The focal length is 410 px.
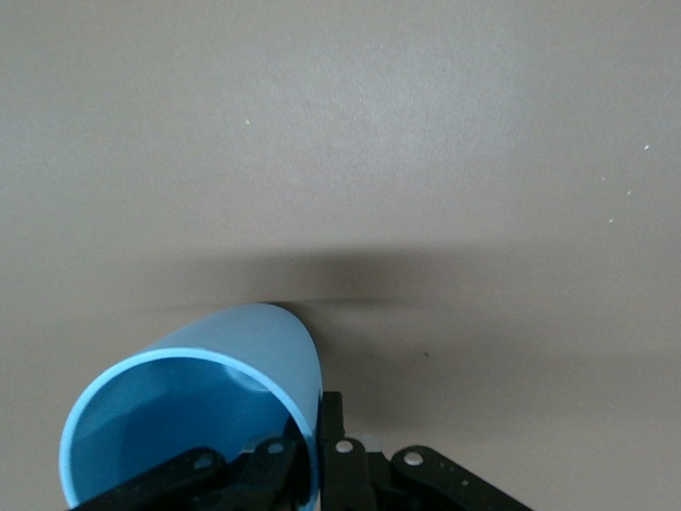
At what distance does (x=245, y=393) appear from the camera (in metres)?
0.223

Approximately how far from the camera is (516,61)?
0.654 feet

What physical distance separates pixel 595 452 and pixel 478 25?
0.244 m

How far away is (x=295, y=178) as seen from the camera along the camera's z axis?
8.41 inches

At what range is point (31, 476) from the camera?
0.830 ft

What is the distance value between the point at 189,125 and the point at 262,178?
45 mm

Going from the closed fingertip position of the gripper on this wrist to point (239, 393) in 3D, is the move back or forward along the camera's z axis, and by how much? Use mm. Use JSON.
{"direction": "forward", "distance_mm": 56}

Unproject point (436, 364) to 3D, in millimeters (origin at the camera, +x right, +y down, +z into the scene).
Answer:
(52, 59, 231)

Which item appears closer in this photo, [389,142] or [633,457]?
[389,142]

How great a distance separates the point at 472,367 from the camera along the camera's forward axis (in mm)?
231

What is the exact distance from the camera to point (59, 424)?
9.68 inches

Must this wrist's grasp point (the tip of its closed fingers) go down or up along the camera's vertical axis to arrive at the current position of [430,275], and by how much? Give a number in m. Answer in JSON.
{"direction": "up", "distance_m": 0.054}

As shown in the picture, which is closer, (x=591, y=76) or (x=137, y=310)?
(x=591, y=76)

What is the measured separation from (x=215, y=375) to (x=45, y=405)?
0.117 m

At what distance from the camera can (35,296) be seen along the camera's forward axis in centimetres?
23.1

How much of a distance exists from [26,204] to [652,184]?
0.330 meters

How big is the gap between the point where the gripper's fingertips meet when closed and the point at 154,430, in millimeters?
71

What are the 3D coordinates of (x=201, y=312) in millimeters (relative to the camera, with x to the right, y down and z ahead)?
(-79, 29, 229)

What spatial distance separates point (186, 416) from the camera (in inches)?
7.52

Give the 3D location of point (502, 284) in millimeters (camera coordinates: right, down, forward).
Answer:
(85, 13, 221)

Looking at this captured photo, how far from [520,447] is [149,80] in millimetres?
286

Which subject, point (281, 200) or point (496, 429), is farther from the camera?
point (496, 429)

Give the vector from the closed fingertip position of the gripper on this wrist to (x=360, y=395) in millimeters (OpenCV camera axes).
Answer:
(20, 15, 72)

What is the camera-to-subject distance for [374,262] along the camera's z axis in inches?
8.70

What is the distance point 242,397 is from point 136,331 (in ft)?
0.238
